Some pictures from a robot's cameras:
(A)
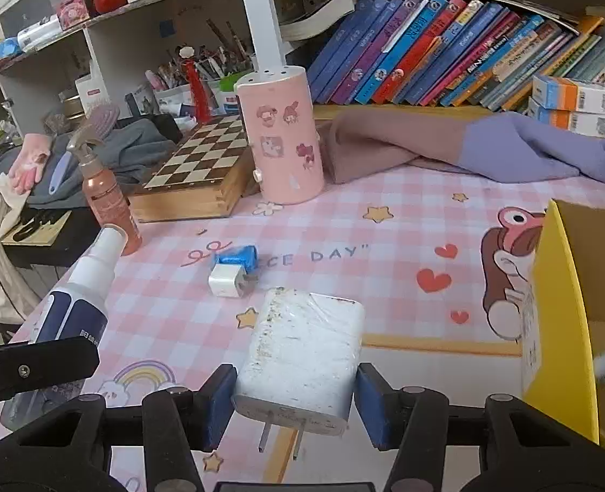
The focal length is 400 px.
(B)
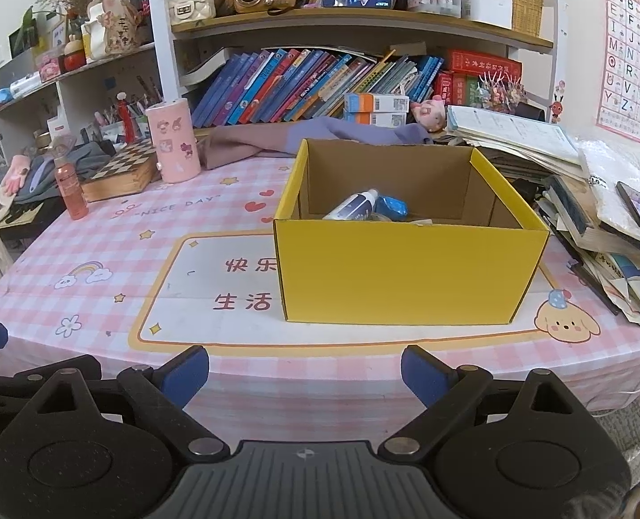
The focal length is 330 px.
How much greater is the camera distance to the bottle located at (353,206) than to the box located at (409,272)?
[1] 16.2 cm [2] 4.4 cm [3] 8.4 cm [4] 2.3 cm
3
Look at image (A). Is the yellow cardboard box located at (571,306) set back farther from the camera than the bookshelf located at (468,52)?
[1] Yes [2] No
2
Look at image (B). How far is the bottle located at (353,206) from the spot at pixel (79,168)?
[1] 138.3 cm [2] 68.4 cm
2
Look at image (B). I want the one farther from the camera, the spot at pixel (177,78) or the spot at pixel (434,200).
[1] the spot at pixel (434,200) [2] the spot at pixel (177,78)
2
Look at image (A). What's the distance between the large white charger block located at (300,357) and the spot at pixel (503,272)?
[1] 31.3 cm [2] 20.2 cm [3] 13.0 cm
1
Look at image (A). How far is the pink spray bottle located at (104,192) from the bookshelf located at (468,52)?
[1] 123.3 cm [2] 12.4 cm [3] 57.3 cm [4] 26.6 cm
3
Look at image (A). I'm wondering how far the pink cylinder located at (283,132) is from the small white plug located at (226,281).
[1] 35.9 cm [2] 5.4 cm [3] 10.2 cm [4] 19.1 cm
4
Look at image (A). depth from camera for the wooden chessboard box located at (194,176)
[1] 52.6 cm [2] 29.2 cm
1
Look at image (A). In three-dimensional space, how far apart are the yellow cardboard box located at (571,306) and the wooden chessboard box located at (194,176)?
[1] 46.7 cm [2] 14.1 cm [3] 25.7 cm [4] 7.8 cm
1
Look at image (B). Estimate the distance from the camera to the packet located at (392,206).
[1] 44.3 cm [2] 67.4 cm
1
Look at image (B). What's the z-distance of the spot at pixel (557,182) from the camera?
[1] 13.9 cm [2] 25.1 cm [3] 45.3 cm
3
